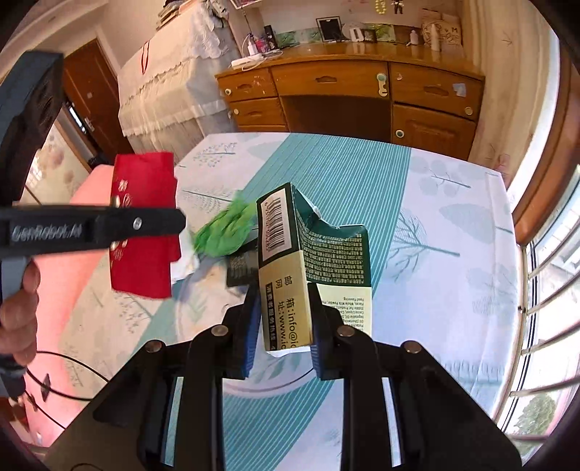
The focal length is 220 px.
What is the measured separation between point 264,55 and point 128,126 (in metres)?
1.541

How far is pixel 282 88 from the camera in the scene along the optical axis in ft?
2.695

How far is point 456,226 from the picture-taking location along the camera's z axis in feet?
0.679

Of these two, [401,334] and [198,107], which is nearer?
[401,334]

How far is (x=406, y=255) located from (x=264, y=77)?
0.934 meters

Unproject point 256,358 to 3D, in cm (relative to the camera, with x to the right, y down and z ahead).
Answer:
(-2.7, 12.5, 18.7)

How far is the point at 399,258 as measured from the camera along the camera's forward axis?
209 millimetres

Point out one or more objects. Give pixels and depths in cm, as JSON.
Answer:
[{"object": "round printed mat", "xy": [254, 384], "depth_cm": 17.1}, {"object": "small black box", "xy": [241, 268], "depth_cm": 25.1}]

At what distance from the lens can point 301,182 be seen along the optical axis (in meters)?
0.315

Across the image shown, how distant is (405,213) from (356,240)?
13.4cm

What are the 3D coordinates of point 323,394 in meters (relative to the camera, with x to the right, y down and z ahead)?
(0.034, 0.144, 0.152)

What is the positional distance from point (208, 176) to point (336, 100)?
2.111 ft

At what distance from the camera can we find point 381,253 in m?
0.219

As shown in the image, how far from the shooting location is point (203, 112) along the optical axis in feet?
3.464

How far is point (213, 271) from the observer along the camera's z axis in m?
0.262

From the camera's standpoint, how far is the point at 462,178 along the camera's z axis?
24.1 cm

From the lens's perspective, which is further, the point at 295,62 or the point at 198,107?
the point at 198,107

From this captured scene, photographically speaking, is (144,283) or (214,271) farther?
(214,271)
